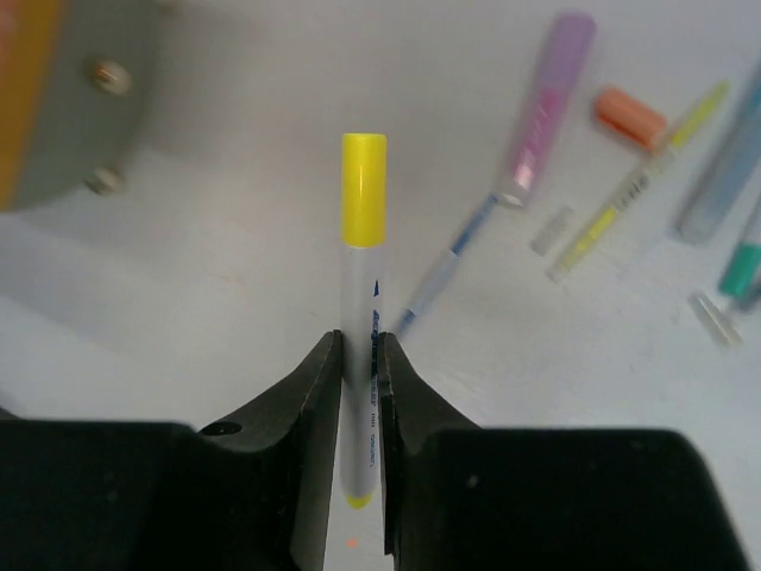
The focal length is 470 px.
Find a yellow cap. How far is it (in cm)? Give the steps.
Location: (363, 149)
Endpoints: (364, 133), (364, 246)
Span in pixels = 246 - 133 = 113 px
Actual span ~ 3.0 cm
Distance from the camera = focal length * actual span / span in pixels = 470 * 3.0 / 113 = 12.5 cm
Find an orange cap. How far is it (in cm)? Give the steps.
Location: (620, 112)
Endpoints: (598, 99), (660, 135)
Span in pixels = sqrt((660 - 598)**2 + (135 - 99)**2) = 72 px
Actual span ~ 4.1 cm
Distance from the camera = focal length * actual span / span in pixels = 470 * 4.1 / 72 = 26.8 cm
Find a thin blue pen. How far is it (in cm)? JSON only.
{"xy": [440, 274], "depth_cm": 31.8}
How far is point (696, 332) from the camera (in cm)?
27.7
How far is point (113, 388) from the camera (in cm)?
39.8
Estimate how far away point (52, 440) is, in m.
0.03
